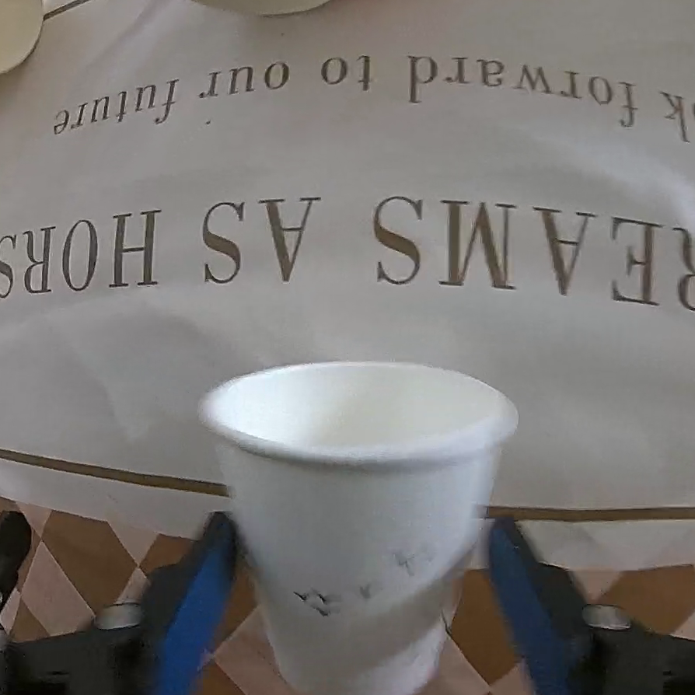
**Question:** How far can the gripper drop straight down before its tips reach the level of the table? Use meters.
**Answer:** 0.032

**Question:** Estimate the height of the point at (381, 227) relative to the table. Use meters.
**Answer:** 0.000

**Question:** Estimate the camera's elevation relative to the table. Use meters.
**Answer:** 0.153

